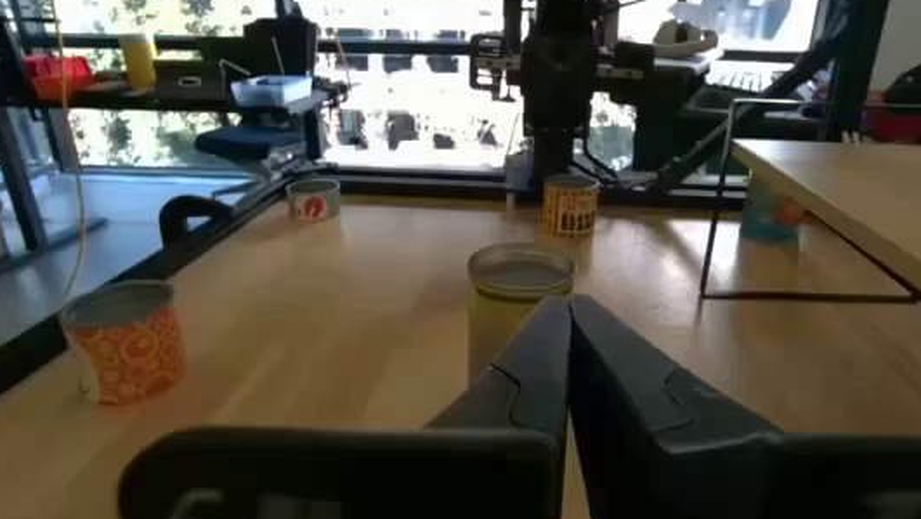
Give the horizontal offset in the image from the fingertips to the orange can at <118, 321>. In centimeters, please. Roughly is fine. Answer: About 26 centimeters to the left, I think.
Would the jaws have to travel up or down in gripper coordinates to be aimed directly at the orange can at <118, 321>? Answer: In the gripper's frame, the vertical direction toward the orange can at <118, 321> is down.
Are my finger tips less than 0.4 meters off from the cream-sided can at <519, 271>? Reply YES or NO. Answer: YES
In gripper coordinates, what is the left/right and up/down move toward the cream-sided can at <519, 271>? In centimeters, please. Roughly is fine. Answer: You'd move 1 centimeter to the left and 9 centimeters down.
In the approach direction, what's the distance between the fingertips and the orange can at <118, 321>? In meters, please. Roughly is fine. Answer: Approximately 0.21 meters.
